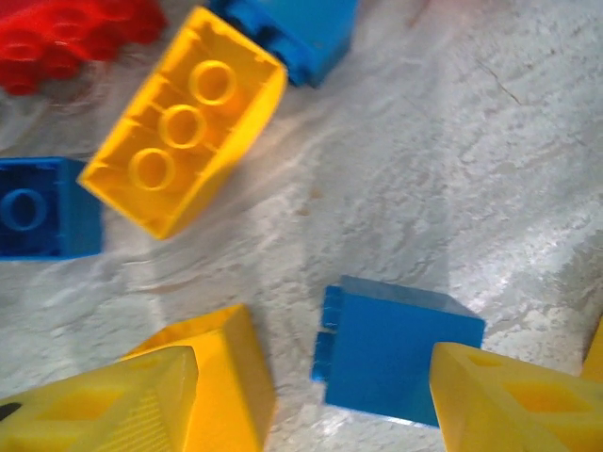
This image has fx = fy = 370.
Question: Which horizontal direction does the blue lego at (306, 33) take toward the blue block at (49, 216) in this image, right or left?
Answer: left

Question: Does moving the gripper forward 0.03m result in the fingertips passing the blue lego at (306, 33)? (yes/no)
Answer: No.

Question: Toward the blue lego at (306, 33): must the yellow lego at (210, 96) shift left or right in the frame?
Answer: right

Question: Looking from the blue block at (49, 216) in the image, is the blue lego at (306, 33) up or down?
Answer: up

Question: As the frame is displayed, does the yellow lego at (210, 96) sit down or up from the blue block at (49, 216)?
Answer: up

